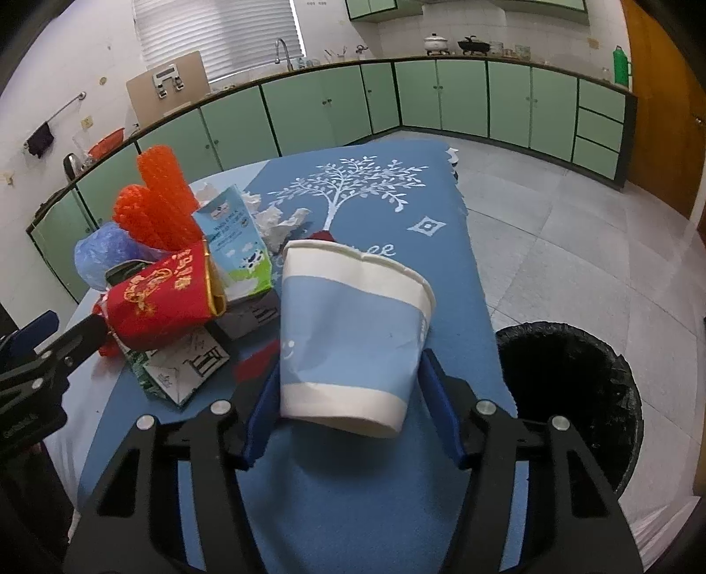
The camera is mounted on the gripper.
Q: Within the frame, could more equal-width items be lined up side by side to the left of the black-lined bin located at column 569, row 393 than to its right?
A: yes
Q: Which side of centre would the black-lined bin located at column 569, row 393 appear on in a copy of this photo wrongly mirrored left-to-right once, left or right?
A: left
